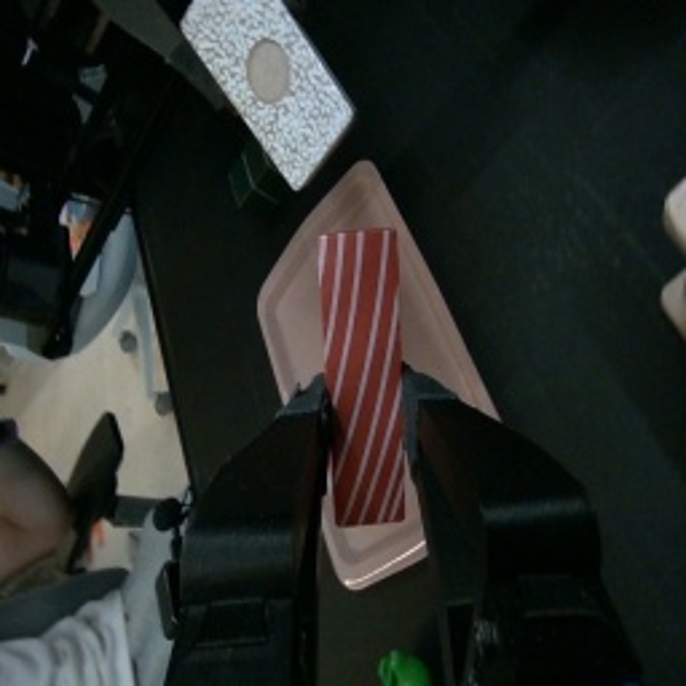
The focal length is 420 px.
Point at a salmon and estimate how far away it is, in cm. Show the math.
Pixel: (363, 368)
Edge pixels: (326, 379), (401, 376)
Size in pixels = √((401 - 326)² + (379 - 376)²) = 75 px
True size ≈ 2.2 cm
Depth = focal length × true size / size in pixels = 420 × 2.2 / 75 = 12.3 cm
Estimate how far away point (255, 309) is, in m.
0.38
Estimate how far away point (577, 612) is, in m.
0.07
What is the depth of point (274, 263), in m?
0.37
